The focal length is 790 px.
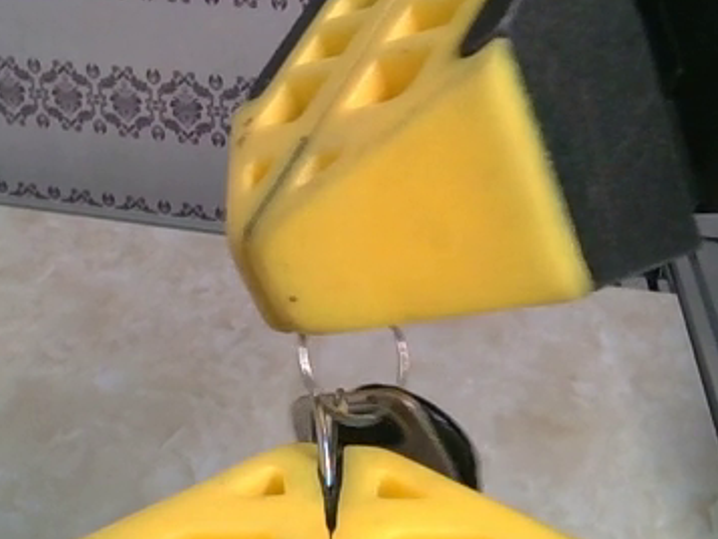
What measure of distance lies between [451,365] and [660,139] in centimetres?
43.4

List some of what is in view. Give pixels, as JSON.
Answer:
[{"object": "thin silver-grey metal keyring", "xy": [326, 441]}]

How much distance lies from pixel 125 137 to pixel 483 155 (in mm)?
697

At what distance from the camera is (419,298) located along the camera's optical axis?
0.098 meters

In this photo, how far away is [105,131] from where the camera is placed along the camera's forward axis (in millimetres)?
738

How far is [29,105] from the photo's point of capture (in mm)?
737

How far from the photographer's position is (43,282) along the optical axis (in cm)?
59.6

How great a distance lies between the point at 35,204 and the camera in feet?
2.471

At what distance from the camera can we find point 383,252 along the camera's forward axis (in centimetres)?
9.6

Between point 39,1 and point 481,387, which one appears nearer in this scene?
point 481,387

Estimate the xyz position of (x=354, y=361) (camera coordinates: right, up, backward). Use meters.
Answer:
(-0.003, -0.060, -0.537)

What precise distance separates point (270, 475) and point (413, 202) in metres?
0.035

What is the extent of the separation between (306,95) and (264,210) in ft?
0.088

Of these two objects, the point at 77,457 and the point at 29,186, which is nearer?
the point at 77,457

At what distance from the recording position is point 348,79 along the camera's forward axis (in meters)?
0.105

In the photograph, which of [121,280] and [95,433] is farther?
[121,280]

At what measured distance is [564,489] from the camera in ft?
1.488

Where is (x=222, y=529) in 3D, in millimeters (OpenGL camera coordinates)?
(-13, -24, -74)
